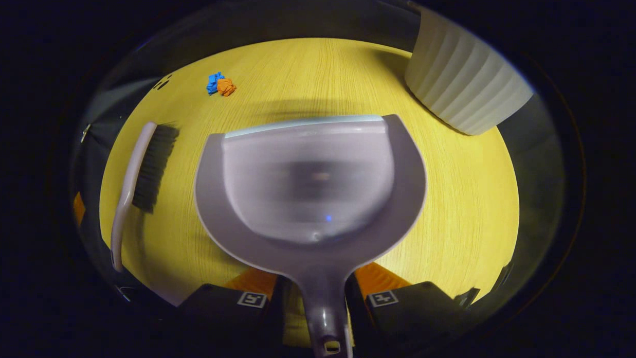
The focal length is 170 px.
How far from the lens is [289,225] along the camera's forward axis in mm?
139

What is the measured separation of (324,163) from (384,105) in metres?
0.132

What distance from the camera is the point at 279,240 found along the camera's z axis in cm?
13.3

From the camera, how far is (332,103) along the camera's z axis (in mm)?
186

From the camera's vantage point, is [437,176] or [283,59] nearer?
[437,176]

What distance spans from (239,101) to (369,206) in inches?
8.81

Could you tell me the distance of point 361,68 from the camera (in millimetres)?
219

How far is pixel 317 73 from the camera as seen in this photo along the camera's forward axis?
0.208 m

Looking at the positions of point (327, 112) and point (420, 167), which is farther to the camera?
point (327, 112)

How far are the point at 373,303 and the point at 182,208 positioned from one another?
0.207 meters

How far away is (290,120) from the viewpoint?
0.577ft

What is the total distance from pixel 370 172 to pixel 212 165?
0.156m

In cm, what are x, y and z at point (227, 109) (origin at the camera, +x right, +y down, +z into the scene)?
(-12.5, -11.1, 18.4)

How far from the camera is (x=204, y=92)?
0.663 ft

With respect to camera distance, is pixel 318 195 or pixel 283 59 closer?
pixel 318 195

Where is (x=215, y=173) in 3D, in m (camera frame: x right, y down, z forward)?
(-0.102, -0.007, 0.141)

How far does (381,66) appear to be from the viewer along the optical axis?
0.227 meters

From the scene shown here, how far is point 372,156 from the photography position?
0.154 meters

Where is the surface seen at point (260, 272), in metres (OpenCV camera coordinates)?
(-0.043, 0.079, 0.099)

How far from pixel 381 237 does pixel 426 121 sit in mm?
190

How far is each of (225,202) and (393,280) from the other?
15.8 centimetres
